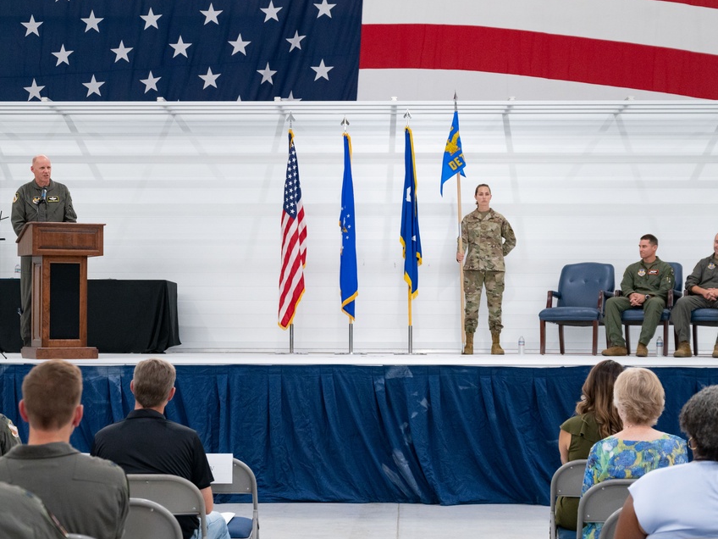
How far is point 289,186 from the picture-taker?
8.96 metres

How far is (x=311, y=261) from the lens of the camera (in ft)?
31.8

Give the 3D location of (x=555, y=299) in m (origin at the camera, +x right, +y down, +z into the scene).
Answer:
(2.19, 0.33, 9.77)

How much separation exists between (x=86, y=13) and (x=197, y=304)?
3456 mm

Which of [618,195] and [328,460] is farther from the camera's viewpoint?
[618,195]

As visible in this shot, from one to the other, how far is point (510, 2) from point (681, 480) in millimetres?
8409

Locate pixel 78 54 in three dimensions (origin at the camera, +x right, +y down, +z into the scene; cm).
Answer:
(-311, -238, 964)

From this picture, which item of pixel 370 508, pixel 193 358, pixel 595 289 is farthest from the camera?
pixel 595 289

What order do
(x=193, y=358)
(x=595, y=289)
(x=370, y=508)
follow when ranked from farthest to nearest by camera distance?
(x=595, y=289), (x=193, y=358), (x=370, y=508)

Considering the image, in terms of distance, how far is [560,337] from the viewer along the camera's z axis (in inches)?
348

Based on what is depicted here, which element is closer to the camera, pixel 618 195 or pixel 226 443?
pixel 226 443

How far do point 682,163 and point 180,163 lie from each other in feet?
18.3

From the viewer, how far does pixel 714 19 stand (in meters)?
9.73

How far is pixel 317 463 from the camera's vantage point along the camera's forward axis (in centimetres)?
644

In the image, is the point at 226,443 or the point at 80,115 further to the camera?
the point at 80,115

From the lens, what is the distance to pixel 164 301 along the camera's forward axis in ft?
29.2

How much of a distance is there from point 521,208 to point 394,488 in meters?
4.29

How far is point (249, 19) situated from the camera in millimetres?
9581

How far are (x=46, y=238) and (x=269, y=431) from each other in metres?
2.29

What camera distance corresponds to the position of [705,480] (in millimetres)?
2248

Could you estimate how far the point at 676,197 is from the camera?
9.68 metres

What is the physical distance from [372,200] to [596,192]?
8.13 ft

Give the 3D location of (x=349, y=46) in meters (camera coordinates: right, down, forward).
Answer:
(-0.11, -2.44, 9.57)
